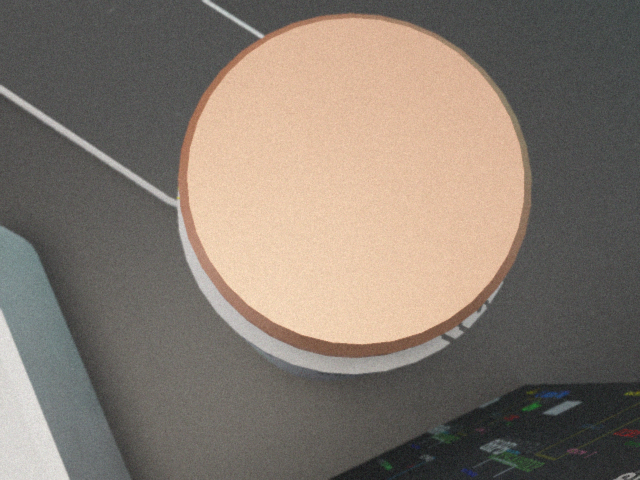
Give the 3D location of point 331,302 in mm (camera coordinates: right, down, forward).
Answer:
(2, 11, 140)

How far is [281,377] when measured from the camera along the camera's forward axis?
288 millimetres

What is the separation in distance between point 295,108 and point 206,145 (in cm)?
1.9

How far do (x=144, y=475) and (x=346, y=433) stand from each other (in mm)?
76

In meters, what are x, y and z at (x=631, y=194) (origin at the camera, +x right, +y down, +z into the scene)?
(0.125, -0.018, 0.306)

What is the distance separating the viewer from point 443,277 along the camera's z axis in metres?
0.14

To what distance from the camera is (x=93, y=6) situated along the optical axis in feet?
1.00

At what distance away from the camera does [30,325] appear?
0.24 meters

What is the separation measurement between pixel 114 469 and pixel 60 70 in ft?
0.50

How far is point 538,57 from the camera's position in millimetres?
316

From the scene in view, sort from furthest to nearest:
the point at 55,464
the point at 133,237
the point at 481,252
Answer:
the point at 133,237, the point at 55,464, the point at 481,252

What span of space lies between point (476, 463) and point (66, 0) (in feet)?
0.78

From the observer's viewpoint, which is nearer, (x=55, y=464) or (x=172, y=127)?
(x=55, y=464)

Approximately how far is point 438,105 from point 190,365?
0.569 feet

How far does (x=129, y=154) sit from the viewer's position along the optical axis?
29.4cm

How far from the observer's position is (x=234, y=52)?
0.30 meters

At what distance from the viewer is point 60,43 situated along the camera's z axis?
302mm

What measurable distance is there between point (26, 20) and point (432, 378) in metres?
0.21

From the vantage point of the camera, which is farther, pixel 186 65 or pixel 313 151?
pixel 186 65

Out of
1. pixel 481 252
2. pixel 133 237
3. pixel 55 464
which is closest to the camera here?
pixel 481 252

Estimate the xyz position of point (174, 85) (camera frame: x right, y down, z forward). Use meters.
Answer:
(-0.057, -0.061, 0.300)

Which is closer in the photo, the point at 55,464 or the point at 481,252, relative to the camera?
the point at 481,252

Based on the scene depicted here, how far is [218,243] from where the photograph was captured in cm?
14.2
